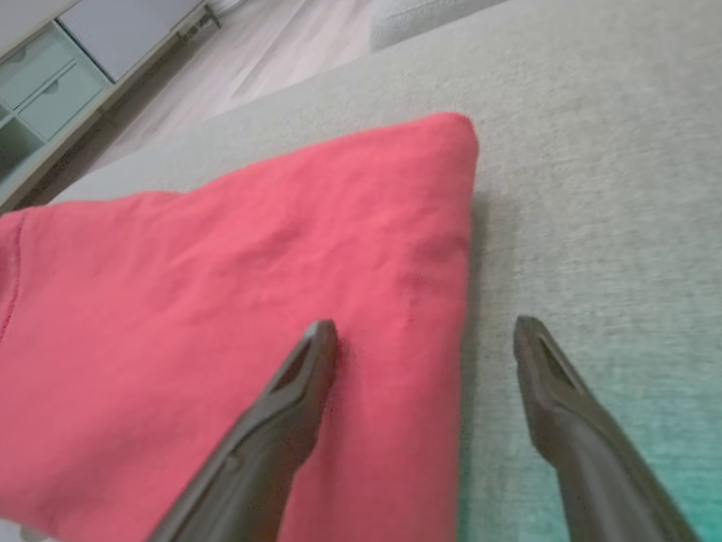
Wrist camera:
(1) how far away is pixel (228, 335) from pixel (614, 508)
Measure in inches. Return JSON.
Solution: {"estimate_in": 3.7}
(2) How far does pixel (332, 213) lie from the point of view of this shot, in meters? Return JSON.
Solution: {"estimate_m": 0.125}
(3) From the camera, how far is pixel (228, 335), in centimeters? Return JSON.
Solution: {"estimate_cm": 11.7}
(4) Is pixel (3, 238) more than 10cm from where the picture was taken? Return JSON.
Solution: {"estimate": true}
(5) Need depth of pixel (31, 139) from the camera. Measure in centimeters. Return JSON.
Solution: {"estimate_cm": 193.0}
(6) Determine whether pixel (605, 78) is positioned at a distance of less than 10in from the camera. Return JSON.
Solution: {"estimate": true}
